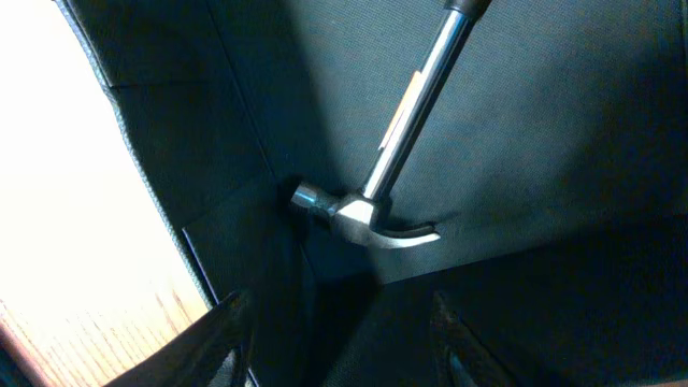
planar end effector move to the shaft near 426,85 (cm)	right 3.6 and up 5.1
forward distance from the jaw tips along the approach axis to the hammer near 355,213 (cm)	7.2
remaining gripper advance to the shaft near 426,85 (cm)	8.2
sideways offset of the hammer near 355,213 from fingertips (cm)	right 0.6
